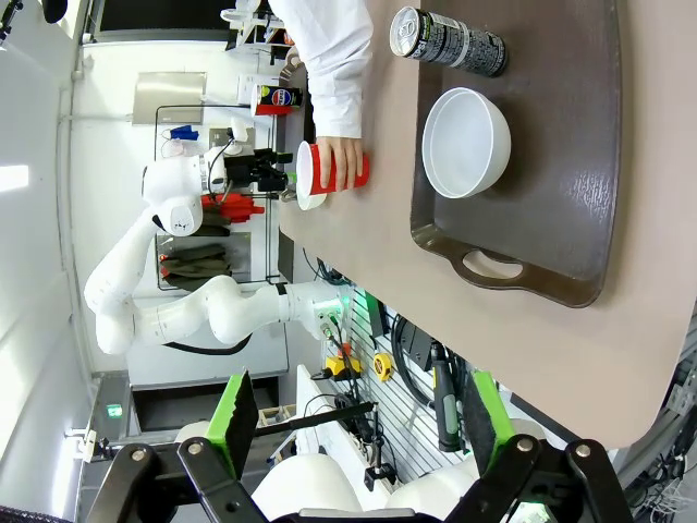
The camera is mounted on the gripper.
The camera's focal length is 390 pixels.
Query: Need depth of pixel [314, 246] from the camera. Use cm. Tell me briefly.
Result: The distance between the lens and pixel [314, 246] is 96.6 centimeters.
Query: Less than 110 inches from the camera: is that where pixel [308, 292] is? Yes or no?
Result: Yes.
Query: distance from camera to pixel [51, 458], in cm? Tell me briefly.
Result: From the viewpoint of this photo, pixel [51, 458] is 261.1 centimeters away.
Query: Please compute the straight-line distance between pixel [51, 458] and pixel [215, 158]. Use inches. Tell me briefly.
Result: The estimated distance from pixel [215, 158] to pixel [51, 458] is 145.6 inches.
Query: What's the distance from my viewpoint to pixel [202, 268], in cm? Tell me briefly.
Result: The estimated depth of pixel [202, 268] from the camera is 418.5 centimeters.
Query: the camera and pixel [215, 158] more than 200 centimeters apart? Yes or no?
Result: No.
